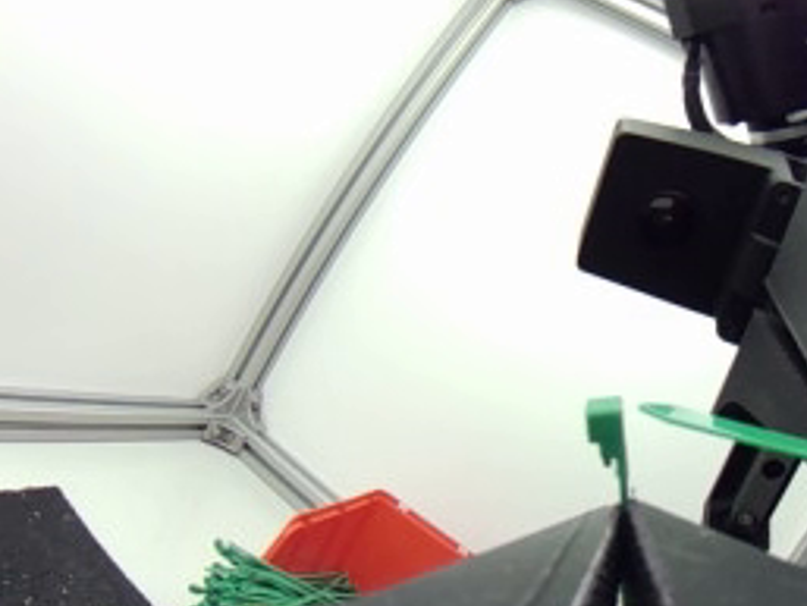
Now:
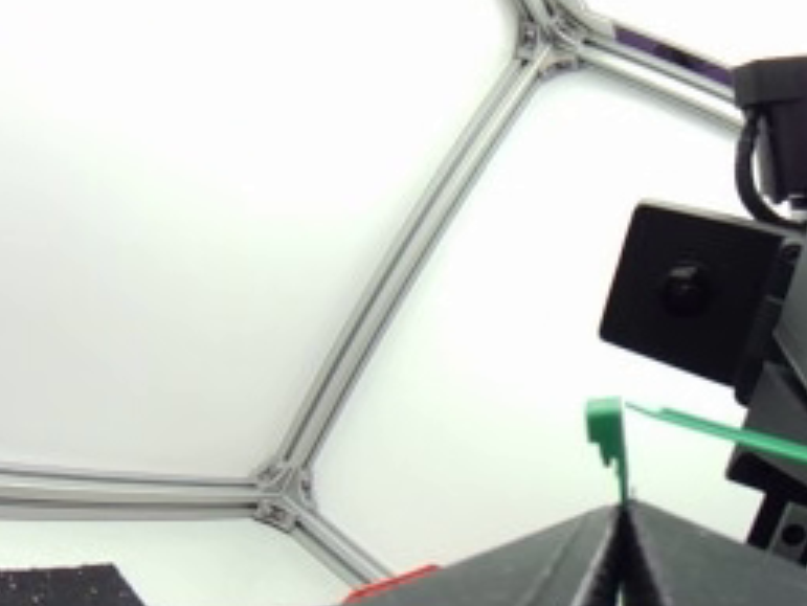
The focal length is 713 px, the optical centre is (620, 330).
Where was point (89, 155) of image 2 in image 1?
[45, 65]
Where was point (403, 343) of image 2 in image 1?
[358, 265]
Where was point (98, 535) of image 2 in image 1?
[43, 457]
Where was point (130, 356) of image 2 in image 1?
[80, 273]
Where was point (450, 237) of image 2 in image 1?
[410, 157]
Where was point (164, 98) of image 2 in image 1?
[124, 8]
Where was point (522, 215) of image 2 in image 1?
[485, 137]
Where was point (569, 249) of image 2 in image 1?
[531, 174]
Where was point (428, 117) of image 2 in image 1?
[394, 35]
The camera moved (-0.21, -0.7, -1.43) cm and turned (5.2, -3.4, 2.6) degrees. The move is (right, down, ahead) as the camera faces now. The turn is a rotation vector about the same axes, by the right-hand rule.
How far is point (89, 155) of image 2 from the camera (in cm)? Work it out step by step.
Match in image 1: (45, 65)
Lens distortion: too large to triangulate
Depth ~ 44.8 cm
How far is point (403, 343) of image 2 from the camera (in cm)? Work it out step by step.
Match in image 1: (358, 265)
Lens distortion: too large to triangulate
Depth ~ 90.6 cm
